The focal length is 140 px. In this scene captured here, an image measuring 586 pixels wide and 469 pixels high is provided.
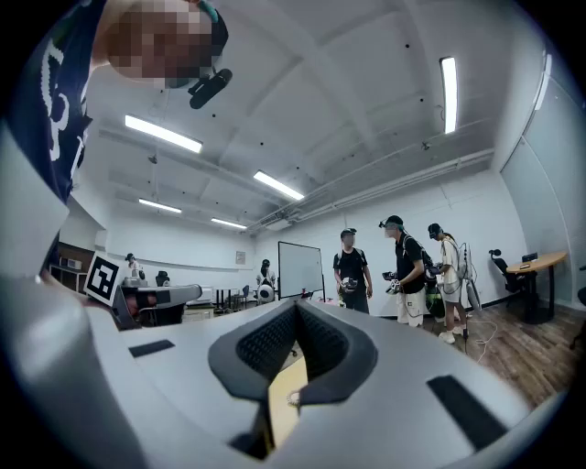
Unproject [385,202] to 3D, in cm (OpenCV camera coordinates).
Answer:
(227.6, -76.4, 309.6)

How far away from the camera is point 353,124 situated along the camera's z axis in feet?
7.574

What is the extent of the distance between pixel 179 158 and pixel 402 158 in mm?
5542

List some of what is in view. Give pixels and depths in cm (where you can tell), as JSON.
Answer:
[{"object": "table", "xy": [284, 395]}, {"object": "whiteboard", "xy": [299, 269], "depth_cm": 255.3}]

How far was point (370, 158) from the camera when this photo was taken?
10.496ft

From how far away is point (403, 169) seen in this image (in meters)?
2.837

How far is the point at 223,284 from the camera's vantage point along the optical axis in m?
5.472

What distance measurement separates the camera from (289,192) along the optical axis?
9.717 ft

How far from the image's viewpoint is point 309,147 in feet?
9.590

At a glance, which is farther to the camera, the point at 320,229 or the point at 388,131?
the point at 320,229

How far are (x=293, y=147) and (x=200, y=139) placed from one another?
2143mm

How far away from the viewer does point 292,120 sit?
2.283 meters

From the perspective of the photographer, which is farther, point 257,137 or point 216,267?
point 216,267

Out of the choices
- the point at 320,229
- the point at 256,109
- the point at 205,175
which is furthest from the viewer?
the point at 320,229

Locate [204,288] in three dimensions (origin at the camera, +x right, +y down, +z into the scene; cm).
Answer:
(-132.2, 80.7, 175.3)

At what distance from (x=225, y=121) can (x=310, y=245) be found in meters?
4.019

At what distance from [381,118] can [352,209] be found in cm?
235.0

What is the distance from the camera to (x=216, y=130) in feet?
7.456
